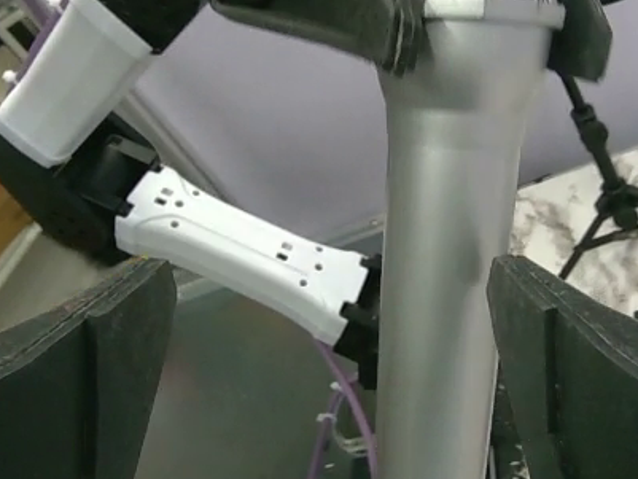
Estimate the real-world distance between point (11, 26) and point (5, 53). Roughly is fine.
Approximately 0.13 m.
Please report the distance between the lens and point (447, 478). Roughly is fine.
0.17 m, roughly.
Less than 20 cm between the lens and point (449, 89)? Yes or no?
Yes.
